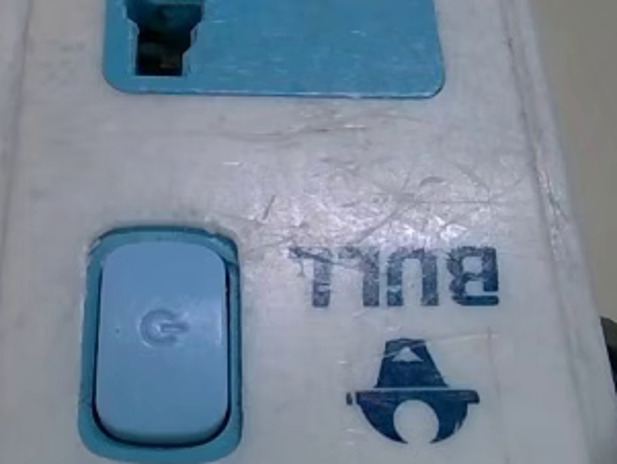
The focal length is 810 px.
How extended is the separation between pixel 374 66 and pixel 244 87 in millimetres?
12

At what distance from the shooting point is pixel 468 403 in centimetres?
6.7

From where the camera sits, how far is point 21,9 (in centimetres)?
7.7

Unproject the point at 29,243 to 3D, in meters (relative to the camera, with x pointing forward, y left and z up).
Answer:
(0.067, 0.024, -0.001)

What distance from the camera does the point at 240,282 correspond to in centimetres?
6.9

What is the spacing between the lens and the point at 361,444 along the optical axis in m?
0.064

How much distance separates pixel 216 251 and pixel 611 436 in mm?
35

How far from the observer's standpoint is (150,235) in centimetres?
6.9

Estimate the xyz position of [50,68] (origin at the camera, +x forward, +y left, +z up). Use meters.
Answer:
(0.074, 0.024, 0.016)

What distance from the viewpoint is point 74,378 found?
0.062m

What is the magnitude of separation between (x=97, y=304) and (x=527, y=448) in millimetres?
36

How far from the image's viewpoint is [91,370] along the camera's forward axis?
62mm

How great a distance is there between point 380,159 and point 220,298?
2.0 centimetres

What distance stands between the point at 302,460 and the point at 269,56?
3.7 centimetres

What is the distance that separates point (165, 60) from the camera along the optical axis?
8.1 centimetres

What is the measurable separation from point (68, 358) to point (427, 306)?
30 mm

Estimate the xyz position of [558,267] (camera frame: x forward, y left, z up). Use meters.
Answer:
(0.073, -0.021, -0.003)

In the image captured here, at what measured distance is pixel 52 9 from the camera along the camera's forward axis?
77 mm

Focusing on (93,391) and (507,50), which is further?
(507,50)
